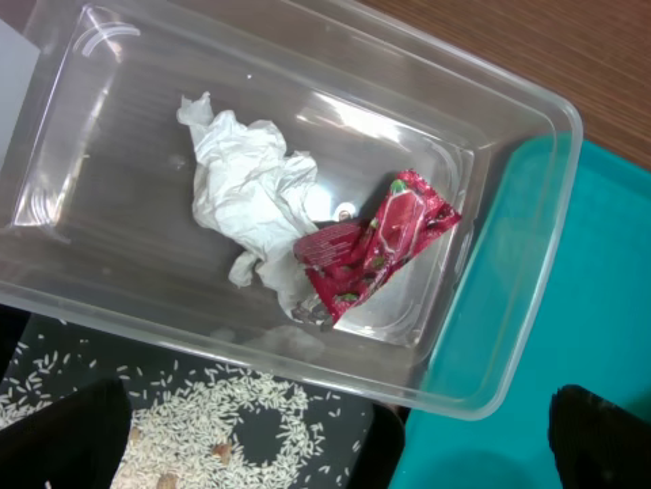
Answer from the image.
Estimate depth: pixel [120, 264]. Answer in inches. 11.8 in
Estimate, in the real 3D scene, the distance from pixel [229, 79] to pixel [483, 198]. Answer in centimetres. 20.4 cm
